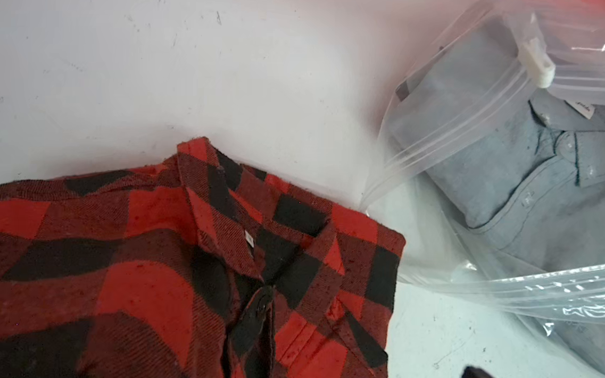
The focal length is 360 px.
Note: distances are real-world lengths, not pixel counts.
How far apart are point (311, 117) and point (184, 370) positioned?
0.28 metres

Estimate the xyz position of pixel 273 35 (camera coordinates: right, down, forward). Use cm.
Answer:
(-3.2, -15.7, 39.0)

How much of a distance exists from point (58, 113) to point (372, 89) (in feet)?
1.02

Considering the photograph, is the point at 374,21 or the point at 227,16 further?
the point at 374,21

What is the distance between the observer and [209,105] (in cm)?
32.6

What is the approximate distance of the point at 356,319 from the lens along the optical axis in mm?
251

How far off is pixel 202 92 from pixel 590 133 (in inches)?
14.75

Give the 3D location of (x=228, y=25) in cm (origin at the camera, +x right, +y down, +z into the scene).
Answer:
(-7.9, -16.2, 37.3)

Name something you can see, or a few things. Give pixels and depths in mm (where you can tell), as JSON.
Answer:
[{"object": "red-and-black plaid shirt", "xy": [105, 305]}, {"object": "folded grey shirt", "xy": [536, 184], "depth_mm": 334}]

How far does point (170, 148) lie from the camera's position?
0.967ft

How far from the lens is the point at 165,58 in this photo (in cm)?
33.0

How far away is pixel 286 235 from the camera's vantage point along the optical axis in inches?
9.67

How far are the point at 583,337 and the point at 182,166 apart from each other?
0.36 m

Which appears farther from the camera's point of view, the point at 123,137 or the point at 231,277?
the point at 123,137

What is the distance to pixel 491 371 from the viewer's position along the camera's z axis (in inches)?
12.75

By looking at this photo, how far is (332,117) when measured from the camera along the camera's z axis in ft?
1.23

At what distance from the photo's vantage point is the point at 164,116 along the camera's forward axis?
30.6 cm

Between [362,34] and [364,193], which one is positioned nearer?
[364,193]
